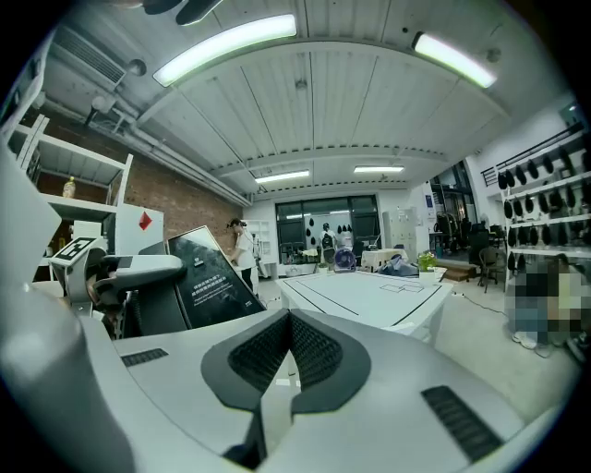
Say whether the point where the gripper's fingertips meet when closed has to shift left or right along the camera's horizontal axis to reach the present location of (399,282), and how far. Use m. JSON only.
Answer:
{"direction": "right", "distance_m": 0.534}

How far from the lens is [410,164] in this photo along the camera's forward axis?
2.733m

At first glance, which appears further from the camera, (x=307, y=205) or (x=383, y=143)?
(x=307, y=205)

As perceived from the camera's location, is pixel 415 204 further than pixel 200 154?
Yes

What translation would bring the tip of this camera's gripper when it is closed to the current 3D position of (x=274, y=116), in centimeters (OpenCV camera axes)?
(-25.2, -185.1, 153.1)

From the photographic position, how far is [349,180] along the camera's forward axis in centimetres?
397.5

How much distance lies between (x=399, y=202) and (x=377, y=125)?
3083mm

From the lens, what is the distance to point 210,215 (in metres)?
3.001

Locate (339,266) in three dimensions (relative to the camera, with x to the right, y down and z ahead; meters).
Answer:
(0.341, 0.192, 0.981)

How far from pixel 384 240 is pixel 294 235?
9.523 ft

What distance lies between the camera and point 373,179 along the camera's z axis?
3853 millimetres

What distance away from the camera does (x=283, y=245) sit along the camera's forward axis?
182.60 inches

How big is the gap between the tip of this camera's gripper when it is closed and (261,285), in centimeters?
372.3

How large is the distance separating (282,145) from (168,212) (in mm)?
2364

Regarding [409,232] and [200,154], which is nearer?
[200,154]

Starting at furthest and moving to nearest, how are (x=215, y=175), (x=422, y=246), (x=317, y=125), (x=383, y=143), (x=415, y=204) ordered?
(x=415, y=204) → (x=422, y=246) → (x=215, y=175) → (x=383, y=143) → (x=317, y=125)

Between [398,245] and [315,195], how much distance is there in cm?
289.2

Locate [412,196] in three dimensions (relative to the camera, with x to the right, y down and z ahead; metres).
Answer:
(4.075, -1.496, 3.786)

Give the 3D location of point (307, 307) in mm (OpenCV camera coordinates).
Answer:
(56, 243, 478)

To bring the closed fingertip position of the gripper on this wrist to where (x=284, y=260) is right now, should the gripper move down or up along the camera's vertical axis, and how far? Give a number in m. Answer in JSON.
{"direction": "down", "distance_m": 0.644}

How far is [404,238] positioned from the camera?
3414 mm

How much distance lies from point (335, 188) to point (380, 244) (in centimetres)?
230.4

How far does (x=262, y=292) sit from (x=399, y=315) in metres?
3.041

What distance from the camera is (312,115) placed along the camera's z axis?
1.649 meters

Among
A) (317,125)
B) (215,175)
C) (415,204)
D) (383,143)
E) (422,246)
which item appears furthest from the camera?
(415,204)

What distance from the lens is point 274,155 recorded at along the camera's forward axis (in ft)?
8.483

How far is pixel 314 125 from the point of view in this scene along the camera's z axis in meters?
1.845
